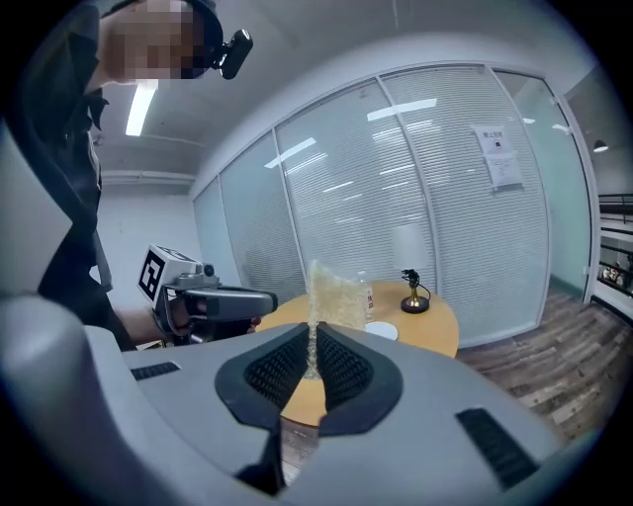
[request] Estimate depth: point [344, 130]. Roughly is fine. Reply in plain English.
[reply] Somewhere near 3 feet.
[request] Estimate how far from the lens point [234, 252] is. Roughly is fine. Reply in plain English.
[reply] Depth: 6 feet.
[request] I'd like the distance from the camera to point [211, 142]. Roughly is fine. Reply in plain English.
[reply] The depth is 6 feet.
